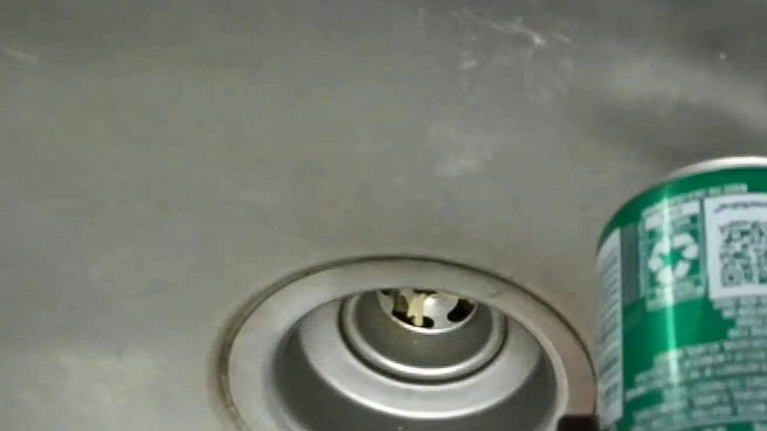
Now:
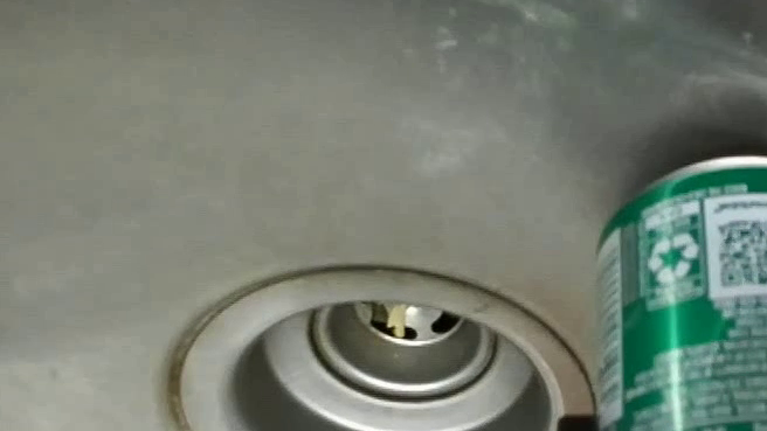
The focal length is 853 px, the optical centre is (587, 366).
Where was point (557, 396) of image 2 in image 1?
[562, 377]
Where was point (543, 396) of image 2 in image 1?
[550, 376]
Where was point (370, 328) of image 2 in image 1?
[391, 318]
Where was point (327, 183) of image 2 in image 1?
[363, 184]
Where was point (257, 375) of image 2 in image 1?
[294, 359]
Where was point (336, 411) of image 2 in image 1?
[361, 393]
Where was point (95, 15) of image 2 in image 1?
[174, 44]
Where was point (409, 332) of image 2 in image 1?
[427, 321]
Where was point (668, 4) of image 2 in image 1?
[655, 29]
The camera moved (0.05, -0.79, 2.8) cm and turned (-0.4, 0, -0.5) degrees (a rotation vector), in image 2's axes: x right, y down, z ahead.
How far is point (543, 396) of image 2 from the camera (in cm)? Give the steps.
Same point in image 1: (550, 376)
Lens distortion: small
With the camera's turn undone = (550, 376) rotated by (0.4, 0, 0.5) degrees = (550, 370)
Disparity in y = 370 - 396 = -26 px
Pixels from centre = 370 - 366 = 4 px
Depth = (focal length · move down - pixels from centre · move ahead) / disparity = (853 · (-0.79) - 4 · 2.8) / (-26) = (-673.87 - 11.2) / (-26) = -685.07 / (-26) = 26.3 cm
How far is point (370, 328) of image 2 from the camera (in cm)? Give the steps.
Same point in image 1: (391, 318)
Lens distortion: small
With the camera's turn undone = (391, 318) rotated by (0.4, 0, 0.5) degrees = (391, 310)
Disparity in x = 391 - 370 = 21 px
Pixels from centre = 391 - 587 = -196 px
Depth = (focal length · move right - pixels from centre · move ahead) / disparity = (853 · 0.05 - (-196) · 2.8) / 21 = (42.65 - (-548.8)) / 21 = 591.45 / 21 = 28.2 cm
